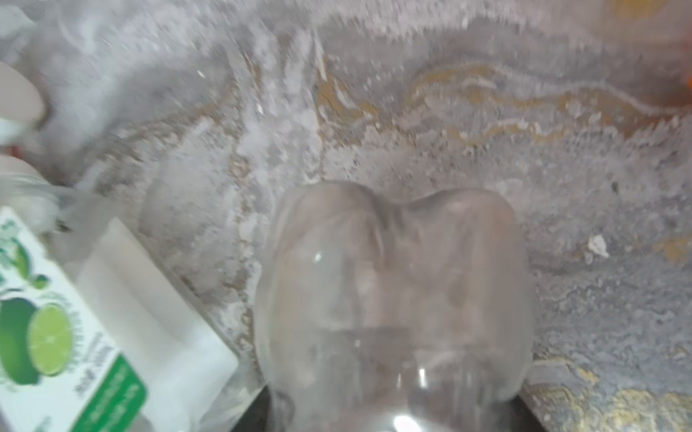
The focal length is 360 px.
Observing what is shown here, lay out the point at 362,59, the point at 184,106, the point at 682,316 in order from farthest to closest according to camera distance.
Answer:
the point at 184,106
the point at 362,59
the point at 682,316

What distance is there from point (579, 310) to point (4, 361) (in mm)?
199

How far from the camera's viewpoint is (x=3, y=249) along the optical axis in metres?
0.147

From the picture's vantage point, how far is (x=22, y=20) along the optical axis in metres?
0.224

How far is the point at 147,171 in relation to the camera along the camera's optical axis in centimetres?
18.0

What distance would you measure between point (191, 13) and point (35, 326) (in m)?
0.136

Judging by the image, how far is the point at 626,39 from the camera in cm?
10.4

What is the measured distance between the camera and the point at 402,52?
0.134 metres

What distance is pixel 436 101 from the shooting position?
12.8 centimetres

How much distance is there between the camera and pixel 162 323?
0.450ft

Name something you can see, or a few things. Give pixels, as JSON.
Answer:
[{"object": "blurred clear bottle", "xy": [391, 282]}]

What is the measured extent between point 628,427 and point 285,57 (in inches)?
6.80

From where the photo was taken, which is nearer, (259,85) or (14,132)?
(259,85)

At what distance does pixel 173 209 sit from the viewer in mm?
173

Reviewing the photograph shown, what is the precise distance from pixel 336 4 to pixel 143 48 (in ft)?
0.338

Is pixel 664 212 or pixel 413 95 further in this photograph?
pixel 413 95

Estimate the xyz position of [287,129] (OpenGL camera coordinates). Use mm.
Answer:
(-24, 34, -152)

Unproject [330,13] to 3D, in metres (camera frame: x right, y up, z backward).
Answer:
(-0.006, 0.078, -0.146)
